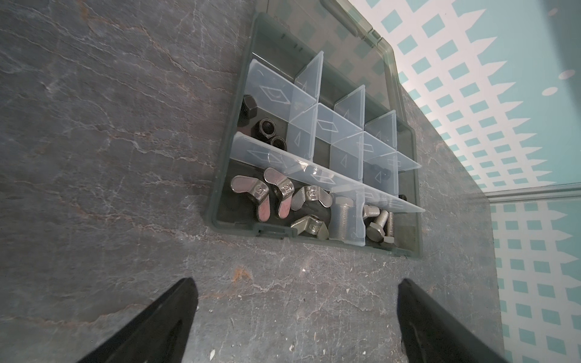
Operator: If someone pokes the left side of the silver screw at (376, 233) from the camera's perspective, does it slide farther or closer with respect to the dark nut at (265, 129)?
Robot: farther
Operator: Sorting the silver screw at (376, 233) and the dark nut at (265, 129) by pixel x in descending order, which comes first, the dark nut at (265, 129) or the silver screw at (376, 233)?
Robot: the silver screw
